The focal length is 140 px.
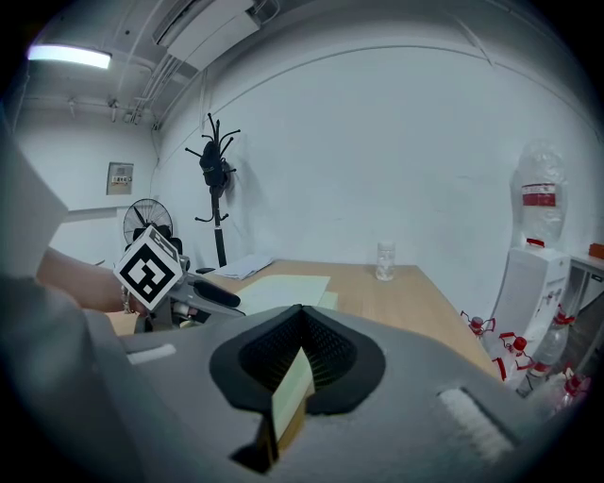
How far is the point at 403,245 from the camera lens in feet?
1.900

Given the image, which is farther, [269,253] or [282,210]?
[269,253]

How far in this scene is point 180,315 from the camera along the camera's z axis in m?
0.144

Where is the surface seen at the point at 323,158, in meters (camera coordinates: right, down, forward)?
(0.108, -0.410, 0.679)

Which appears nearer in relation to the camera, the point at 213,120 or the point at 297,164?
the point at 297,164

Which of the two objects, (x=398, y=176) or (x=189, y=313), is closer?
(x=189, y=313)

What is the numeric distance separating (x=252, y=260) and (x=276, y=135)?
78.1 centimetres

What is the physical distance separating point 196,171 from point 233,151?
1.934 ft

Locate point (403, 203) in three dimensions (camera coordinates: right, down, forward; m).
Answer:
(0.455, -0.157, 0.556)

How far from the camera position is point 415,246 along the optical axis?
55.4cm

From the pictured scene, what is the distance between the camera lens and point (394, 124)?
0.502 m

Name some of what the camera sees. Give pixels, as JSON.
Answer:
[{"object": "folder", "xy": [274, 291]}]

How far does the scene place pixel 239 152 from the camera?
2.982ft

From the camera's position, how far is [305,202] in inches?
29.79

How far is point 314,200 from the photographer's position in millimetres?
733

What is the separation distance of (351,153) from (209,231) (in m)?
1.282

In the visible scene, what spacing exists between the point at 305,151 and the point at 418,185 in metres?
0.592

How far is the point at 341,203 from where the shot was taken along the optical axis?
0.678 meters
